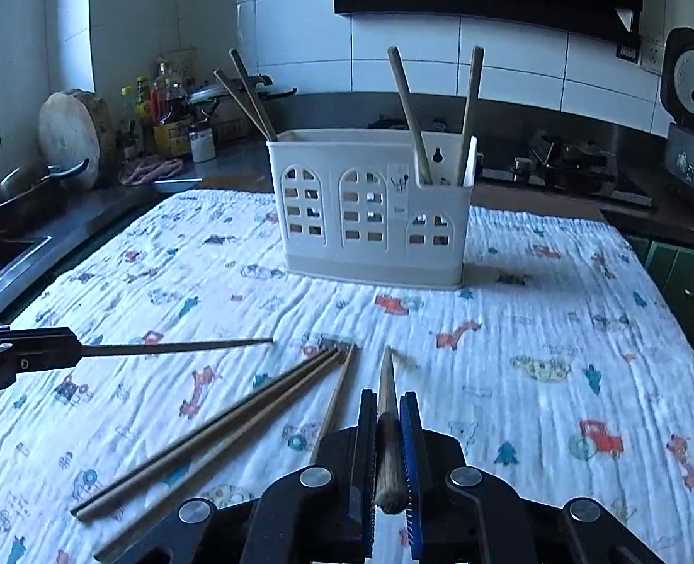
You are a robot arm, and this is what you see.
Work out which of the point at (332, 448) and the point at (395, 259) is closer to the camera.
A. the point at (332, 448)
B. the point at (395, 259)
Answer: A
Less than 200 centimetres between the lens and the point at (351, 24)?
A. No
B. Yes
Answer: B
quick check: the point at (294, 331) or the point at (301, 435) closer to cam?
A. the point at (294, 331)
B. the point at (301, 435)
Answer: B
